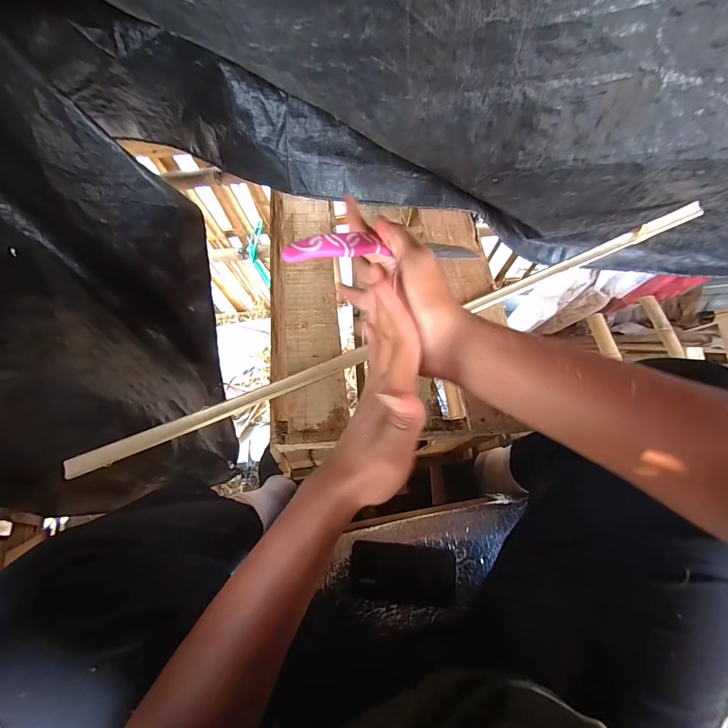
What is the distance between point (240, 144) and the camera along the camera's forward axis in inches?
21.57

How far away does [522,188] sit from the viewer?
0.534 m

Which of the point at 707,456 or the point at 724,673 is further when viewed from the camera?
the point at 724,673

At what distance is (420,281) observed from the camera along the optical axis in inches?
9.44

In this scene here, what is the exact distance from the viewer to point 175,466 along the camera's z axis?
0.736 meters

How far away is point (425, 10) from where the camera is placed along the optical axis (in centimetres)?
32.3

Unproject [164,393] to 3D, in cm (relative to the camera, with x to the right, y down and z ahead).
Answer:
(-41.3, 6.1, 71.9)

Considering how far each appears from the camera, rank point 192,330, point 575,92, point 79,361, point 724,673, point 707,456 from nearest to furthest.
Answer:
point 707,456 < point 724,673 < point 575,92 < point 79,361 < point 192,330

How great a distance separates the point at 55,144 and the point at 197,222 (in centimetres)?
23.5

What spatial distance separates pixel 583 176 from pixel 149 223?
764 millimetres

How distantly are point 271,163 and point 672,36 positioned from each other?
505 mm

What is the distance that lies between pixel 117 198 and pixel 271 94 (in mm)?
364

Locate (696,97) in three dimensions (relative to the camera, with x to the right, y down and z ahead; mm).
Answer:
(397, -318, 414)

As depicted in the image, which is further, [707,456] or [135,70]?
[135,70]

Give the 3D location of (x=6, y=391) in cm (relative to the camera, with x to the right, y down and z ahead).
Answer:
(-47.4, 3.6, 46.0)

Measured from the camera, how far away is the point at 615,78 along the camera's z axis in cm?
39.6

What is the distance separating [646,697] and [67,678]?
1.517 feet

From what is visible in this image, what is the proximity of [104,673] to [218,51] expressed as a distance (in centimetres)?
60.2

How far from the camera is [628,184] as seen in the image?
0.527 metres

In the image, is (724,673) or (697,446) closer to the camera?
(697,446)

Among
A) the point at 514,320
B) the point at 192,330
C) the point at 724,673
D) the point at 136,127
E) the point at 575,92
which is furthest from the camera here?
the point at 514,320

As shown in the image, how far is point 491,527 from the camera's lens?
0.544 metres

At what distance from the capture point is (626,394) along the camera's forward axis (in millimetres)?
217
